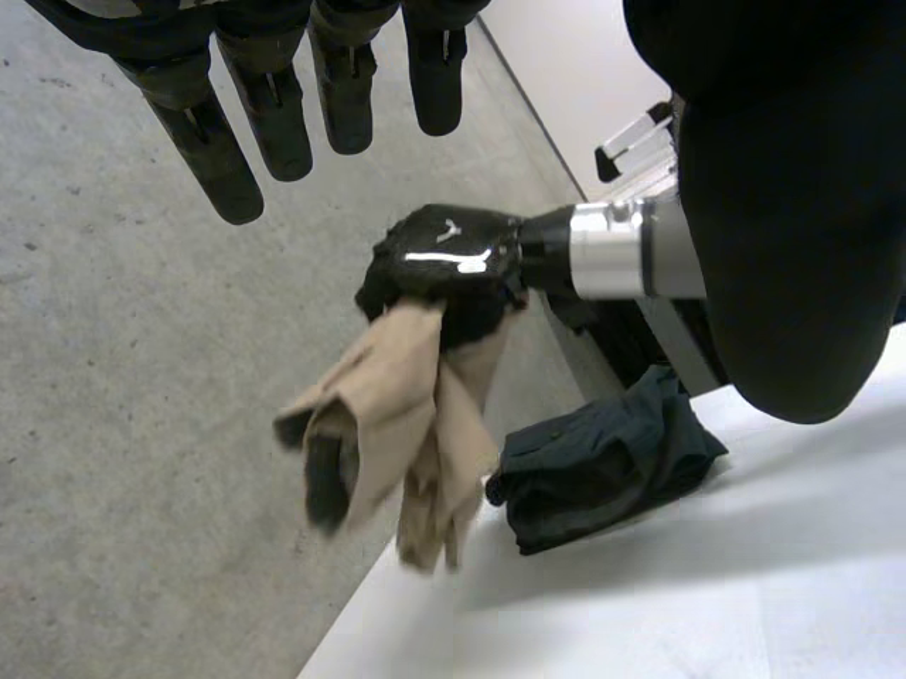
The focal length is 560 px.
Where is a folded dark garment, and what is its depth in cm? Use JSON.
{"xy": [600, 474], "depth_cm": 54.8}
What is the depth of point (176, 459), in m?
0.666
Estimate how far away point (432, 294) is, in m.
0.360
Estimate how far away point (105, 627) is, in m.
0.544
